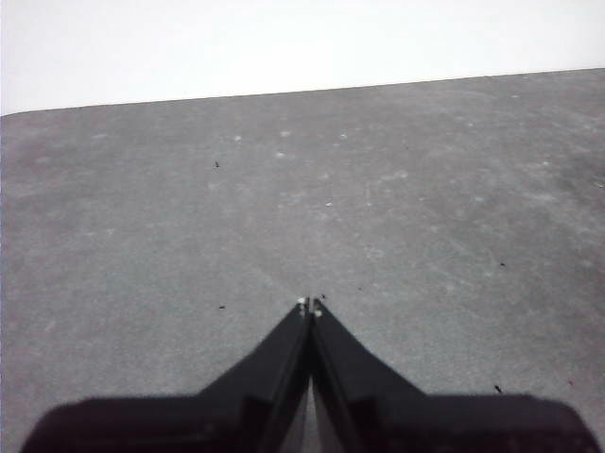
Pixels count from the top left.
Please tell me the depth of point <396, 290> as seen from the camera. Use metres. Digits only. 0.318
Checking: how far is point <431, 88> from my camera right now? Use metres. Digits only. 0.760
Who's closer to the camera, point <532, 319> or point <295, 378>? point <295, 378>
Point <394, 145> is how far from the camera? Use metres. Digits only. 0.550
